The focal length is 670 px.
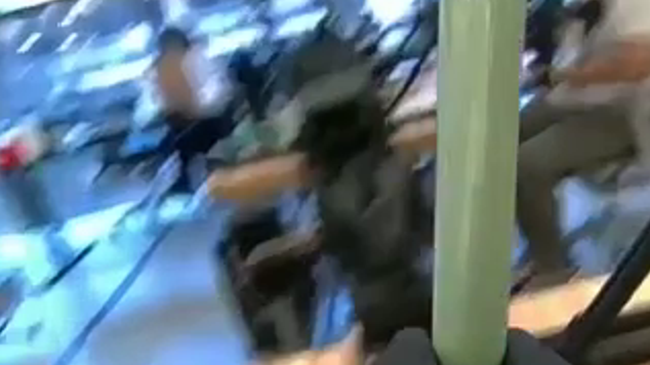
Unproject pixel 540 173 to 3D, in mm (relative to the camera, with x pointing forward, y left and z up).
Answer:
(1914, -641, 29)

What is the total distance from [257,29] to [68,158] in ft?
4.85

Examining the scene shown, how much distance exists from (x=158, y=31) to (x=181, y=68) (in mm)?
668

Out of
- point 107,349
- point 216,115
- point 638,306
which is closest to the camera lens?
point 638,306

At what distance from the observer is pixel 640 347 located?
57.3cm

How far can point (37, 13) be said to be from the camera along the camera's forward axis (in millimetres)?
4456

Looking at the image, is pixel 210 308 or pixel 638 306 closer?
pixel 638 306

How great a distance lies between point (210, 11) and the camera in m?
4.30

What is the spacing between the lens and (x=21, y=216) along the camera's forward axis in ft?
15.28

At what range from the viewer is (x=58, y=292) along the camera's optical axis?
161.65 inches

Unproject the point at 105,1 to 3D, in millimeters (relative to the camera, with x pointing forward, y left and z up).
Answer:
(4382, 1299, 1085)

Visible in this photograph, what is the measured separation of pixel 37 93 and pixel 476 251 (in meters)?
4.88

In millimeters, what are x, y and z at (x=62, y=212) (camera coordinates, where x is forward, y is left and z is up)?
(4627, 1684, -210)

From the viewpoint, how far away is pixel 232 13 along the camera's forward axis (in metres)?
4.29

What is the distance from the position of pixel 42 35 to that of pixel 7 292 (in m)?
1.67

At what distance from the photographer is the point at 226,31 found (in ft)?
14.06

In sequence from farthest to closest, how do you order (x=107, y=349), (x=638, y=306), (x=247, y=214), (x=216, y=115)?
1. (x=216, y=115)
2. (x=107, y=349)
3. (x=638, y=306)
4. (x=247, y=214)

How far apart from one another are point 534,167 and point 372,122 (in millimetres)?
1590

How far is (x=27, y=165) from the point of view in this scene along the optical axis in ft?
14.80

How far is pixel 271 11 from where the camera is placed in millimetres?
4196

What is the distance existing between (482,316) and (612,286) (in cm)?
53.5

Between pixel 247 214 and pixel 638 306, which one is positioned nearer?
pixel 247 214
